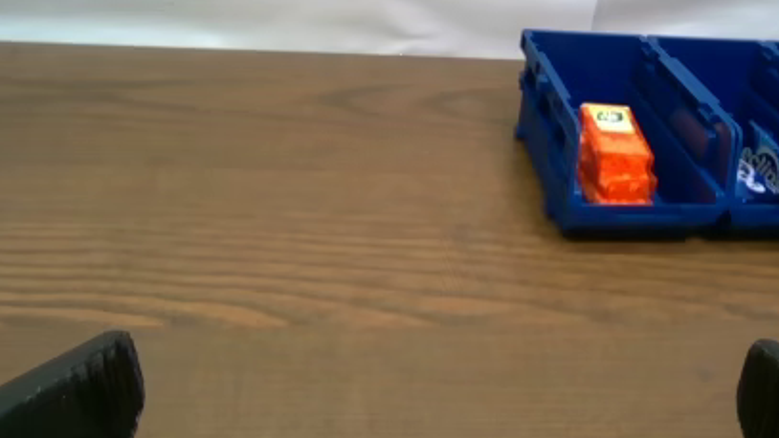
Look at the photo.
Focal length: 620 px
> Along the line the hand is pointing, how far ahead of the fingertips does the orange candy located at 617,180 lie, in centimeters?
29.0 cm
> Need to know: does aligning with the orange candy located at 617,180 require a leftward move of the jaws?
No
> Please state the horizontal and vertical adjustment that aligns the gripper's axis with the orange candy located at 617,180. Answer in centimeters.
10.6 cm right, then 12.7 cm down
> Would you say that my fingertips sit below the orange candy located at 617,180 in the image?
Yes
